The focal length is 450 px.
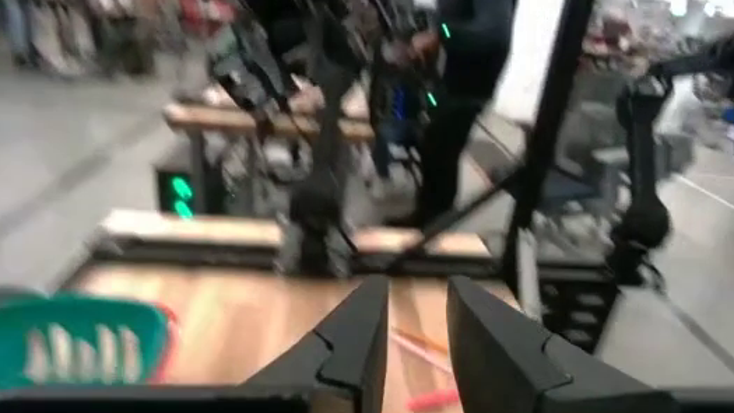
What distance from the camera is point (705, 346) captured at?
2.169m

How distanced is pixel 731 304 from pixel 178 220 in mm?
3054

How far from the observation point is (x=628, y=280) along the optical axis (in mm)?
871

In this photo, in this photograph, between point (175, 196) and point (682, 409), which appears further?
point (175, 196)

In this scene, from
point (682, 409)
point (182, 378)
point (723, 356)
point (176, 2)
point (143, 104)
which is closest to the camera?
point (682, 409)

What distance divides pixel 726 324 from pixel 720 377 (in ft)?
1.746

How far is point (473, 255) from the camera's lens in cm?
89.1

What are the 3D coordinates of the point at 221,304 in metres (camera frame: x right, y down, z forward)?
(-0.227, 0.154, 0.713)

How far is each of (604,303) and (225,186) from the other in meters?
1.894

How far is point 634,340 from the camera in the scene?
7.052 feet

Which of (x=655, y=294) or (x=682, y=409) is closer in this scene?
(x=682, y=409)

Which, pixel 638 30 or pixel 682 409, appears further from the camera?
pixel 638 30

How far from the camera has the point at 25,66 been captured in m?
5.092

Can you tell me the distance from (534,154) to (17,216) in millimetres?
2907

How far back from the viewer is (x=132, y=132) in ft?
13.384

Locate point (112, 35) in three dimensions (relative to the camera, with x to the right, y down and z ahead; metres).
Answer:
(-2.908, -1.950, 5.307)

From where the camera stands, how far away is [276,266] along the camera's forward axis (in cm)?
80.1

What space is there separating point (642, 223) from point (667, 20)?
4698mm

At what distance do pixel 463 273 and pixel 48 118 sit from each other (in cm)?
461.6

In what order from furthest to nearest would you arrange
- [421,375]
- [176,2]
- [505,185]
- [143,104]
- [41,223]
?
1. [176,2]
2. [143,104]
3. [41,223]
4. [505,185]
5. [421,375]

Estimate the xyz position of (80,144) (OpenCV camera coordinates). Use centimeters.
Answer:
(-228.9, -49.0, 369.3)

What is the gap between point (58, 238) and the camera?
2422mm

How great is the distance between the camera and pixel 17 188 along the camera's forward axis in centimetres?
289.3
